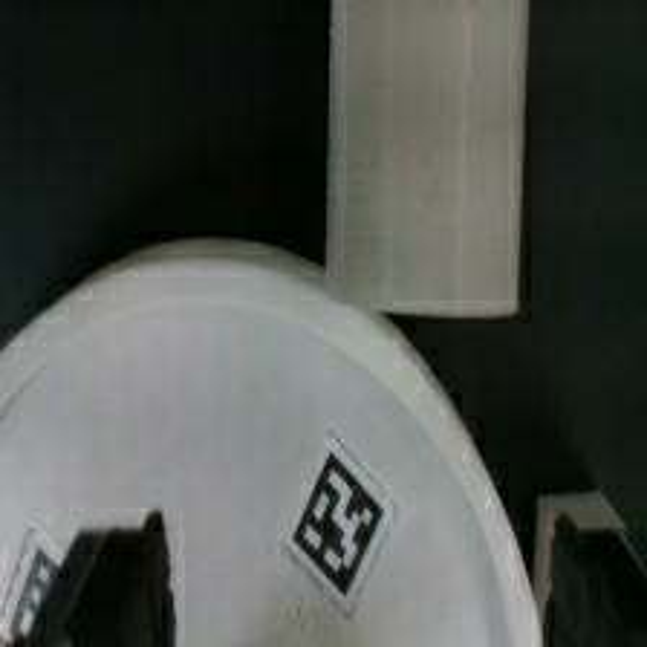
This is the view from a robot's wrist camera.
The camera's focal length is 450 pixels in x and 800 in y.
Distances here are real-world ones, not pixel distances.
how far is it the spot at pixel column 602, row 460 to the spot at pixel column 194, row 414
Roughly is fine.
13 centimetres
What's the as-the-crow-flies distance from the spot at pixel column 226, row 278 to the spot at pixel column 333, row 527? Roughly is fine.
5 centimetres
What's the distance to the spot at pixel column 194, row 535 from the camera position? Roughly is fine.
14 centimetres
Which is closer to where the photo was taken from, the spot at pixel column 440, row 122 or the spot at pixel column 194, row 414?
the spot at pixel column 440, row 122
